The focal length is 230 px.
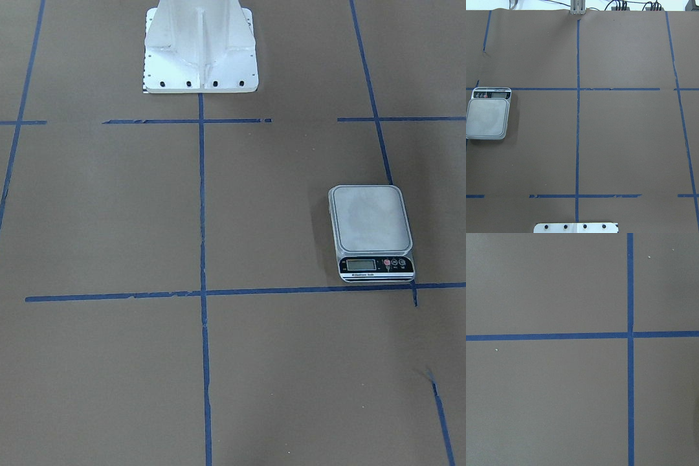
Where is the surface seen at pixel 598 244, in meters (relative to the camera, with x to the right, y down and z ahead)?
(0.026, -0.175, 0.379)

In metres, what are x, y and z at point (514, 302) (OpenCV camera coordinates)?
(-0.118, -0.082, 0.386)

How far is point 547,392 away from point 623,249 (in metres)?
0.272

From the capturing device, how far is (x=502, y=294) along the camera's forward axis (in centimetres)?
38.6

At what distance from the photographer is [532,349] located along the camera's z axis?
1.275 ft

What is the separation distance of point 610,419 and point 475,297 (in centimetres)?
31.7

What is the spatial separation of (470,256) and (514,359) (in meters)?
0.194

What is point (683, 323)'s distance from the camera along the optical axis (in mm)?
381

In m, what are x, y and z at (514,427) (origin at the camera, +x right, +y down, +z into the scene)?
(-0.121, 0.139, 0.395)

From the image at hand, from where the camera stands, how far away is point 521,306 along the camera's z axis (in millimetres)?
386

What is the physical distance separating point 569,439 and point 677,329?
262mm

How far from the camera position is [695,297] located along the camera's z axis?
379mm

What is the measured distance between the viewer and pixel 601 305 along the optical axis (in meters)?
0.383

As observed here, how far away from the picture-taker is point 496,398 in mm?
394

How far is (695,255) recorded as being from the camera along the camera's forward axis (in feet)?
1.235

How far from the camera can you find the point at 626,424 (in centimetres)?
39.0

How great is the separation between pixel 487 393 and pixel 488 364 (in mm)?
53

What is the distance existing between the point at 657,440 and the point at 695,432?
64 mm
